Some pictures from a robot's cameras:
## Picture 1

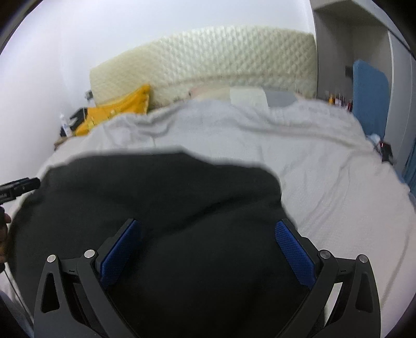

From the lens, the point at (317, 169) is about 31.4 centimetres away.
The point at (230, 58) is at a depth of 76.8 centimetres.
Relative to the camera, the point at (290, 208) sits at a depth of 25.6 centimetres.
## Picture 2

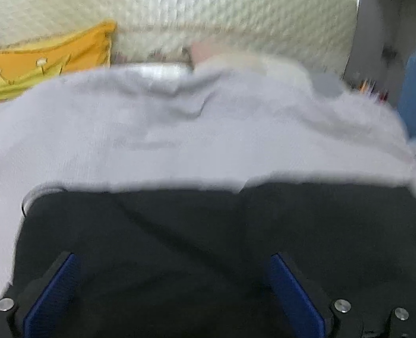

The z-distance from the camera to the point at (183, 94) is 53.0 centimetres.
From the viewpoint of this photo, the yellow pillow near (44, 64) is 63.5 centimetres away.
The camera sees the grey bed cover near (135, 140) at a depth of 41.4 centimetres.
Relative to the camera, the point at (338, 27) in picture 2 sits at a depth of 92.0 centimetres.
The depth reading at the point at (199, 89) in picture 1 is 83.5 centimetres.
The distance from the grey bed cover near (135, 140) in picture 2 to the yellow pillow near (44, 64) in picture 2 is 56.9 centimetres.
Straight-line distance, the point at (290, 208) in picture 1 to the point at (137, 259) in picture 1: 25.7 centimetres.
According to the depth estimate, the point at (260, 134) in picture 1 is 45.3 centimetres from the camera.
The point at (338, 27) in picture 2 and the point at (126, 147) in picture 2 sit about 116.4 centimetres from each other.
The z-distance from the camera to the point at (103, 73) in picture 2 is 47.5 centimetres.
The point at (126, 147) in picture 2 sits 39.4 centimetres from the camera.
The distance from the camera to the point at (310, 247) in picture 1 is 7.0 centimetres.
